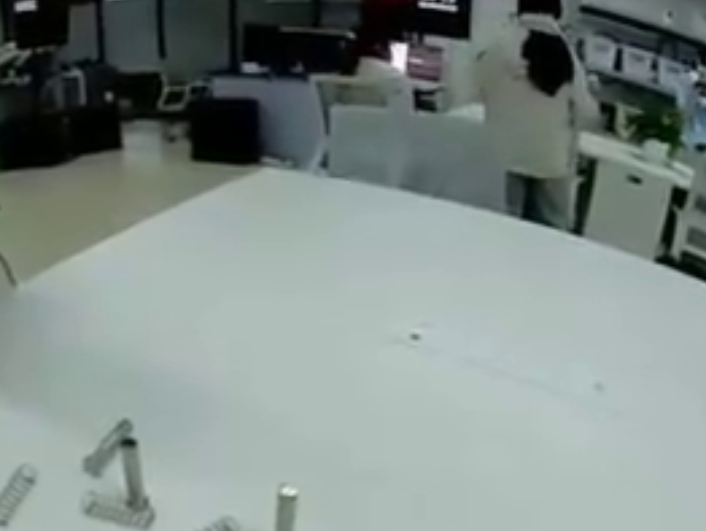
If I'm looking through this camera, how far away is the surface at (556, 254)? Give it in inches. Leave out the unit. 38.8
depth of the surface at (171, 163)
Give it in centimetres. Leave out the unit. 468.7
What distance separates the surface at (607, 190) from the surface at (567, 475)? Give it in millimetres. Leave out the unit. 2619
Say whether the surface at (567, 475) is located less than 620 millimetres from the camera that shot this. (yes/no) yes
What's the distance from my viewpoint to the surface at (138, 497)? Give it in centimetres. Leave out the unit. 34.2
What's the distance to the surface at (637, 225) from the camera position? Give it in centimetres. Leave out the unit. 269.9
